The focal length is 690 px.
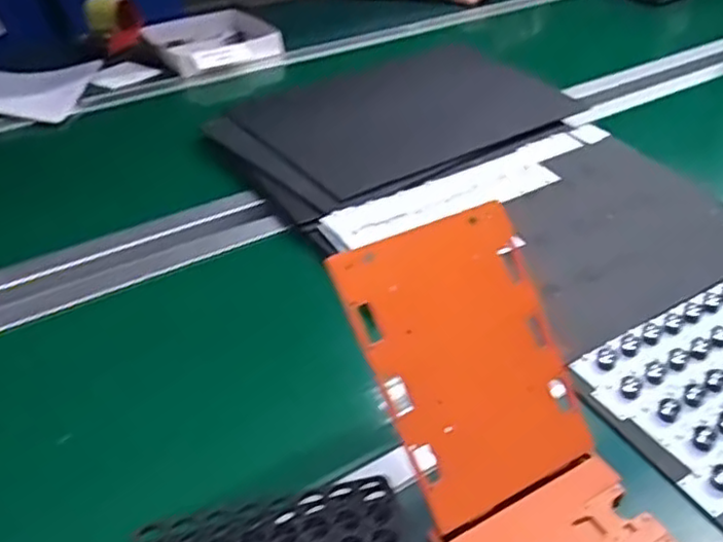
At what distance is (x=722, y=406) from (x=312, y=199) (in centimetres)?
56.9

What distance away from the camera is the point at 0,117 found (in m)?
1.228

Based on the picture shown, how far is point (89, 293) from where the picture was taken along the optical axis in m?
0.893

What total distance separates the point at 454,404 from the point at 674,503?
0.229 m

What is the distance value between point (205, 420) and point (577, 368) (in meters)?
0.400

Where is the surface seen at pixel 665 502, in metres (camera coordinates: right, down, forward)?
(0.275, 0.209, 0.571)

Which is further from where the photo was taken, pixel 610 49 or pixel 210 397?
pixel 610 49

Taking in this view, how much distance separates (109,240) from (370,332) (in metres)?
0.567

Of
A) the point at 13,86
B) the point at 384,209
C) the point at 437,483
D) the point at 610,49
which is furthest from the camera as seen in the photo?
the point at 610,49

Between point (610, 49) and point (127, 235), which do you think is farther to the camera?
point (610, 49)

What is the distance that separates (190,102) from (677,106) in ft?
3.290

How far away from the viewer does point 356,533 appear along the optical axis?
501 mm

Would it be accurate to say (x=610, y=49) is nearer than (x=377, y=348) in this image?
No

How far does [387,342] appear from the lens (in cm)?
53.0

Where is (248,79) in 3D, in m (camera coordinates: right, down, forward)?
(-0.210, -0.365, 1.459)

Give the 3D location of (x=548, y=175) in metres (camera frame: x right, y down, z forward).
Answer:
(0.266, -0.132, 0.964)

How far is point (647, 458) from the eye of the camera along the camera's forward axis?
60.6 centimetres

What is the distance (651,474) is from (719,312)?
0.813 feet

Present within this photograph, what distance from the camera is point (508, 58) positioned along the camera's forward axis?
6.093 feet

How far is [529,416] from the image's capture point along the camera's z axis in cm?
56.1

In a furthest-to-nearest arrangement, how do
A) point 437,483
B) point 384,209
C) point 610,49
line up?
point 610,49 > point 384,209 > point 437,483

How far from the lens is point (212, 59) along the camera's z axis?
1297 mm

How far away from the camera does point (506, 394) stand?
557 millimetres
